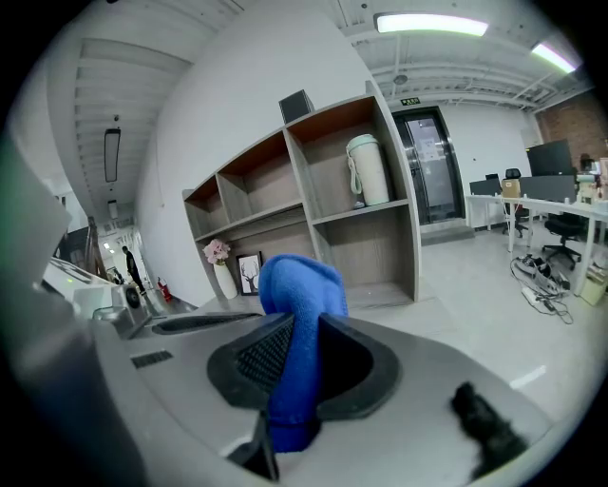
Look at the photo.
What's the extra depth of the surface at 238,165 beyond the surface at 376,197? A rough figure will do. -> 112 mm
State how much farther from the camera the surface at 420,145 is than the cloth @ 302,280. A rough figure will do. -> 1993 mm
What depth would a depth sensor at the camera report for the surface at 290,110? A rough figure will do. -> 329 mm
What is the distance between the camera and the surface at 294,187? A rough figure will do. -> 500 mm
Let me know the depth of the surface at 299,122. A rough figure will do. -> 311 mm
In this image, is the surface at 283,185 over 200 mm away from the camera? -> yep
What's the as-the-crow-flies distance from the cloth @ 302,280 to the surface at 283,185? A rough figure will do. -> 472 mm
